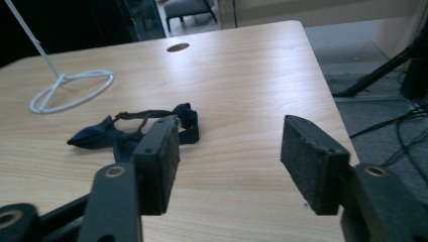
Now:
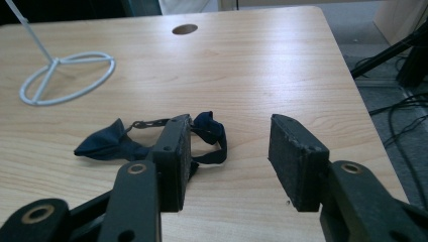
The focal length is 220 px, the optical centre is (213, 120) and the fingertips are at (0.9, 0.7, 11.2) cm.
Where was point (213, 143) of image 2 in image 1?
[188, 127]
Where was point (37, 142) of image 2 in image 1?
[39, 140]
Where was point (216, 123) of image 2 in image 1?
[191, 111]
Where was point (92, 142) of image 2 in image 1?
[83, 133]
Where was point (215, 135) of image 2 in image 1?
[188, 118]
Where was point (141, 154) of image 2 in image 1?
[123, 137]
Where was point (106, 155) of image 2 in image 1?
[94, 143]
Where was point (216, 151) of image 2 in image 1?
[187, 130]
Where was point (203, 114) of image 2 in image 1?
[181, 105]
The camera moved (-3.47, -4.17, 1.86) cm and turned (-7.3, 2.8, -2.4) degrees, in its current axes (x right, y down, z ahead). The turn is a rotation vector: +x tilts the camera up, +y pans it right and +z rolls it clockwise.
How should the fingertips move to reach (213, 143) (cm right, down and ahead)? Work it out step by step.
Match in image 1: (188, 127)
Lens distortion: small
With the camera's turn undone = (188, 127) rotated by (7.3, -2.8, 2.4) degrees = (177, 98)
Disparity in y = 98 - 143 = -45 px
Pixels from centre = 98 - 120 = -22 px
Depth = (focal length × move down - pixels from centre × move ahead) / disparity = (220 × (-4.17) - (-22) × 1.86) / (-45) = (-917.4 - (-40.92)) / (-45) = -876.48 / (-45) = 19.5 cm
Right of the camera = (x - centre x) × depth / focal length = (213 - 213) × 19.5 / 220 = 0.0 cm
Down from the camera = (y - centre y) × depth / focal length = (143 - 120) × 19.5 / 220 = 2.0 cm
From the fingertips = (right, down, depth) - fingertips = (0.0, 2.0, 19.5) - (0.9, 0.7, 11.2) = (-0.9, 1.3, 8.3) cm
Between the fingers? no
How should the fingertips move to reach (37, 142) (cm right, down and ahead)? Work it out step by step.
Match in image 1: (39, 140)
Lens distortion: small
With the camera's turn undone = (39, 140) rotated by (7.3, -2.8, 2.4) degrees = (21, 104)
Disparity in y = 104 - 142 = -38 px
Pixels from centre = 104 - 120 = -16 px
Depth = (focal length × move down - pixels from centre × move ahead) / disparity = (220 × (-4.17) - (-16) × 1.86) / (-38) = (-917.4 - (-29.76)) / (-38) = -887.64 / (-38) = 23.4 cm
Right of the camera ≈ -18.9 cm
Down from the camera ≈ 2.4 cm
From the fingertips = (right, down, depth) - fingertips = (-18.9, 2.4, 23.4) - (0.9, 0.7, 11.2) = (-19.8, 1.7, 12.2) cm
Between the fingers? no
